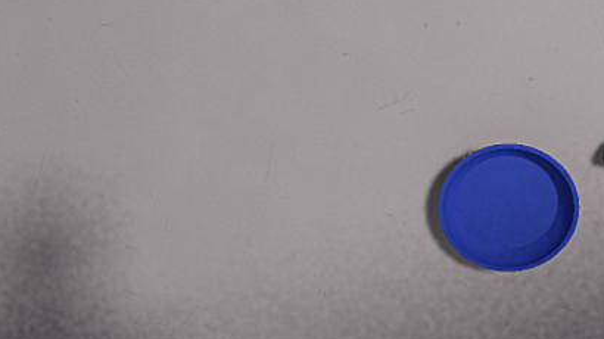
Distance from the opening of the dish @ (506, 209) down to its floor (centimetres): 1
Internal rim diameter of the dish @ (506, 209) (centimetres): 5
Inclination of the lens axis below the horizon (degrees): 70
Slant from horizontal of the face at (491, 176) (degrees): 0
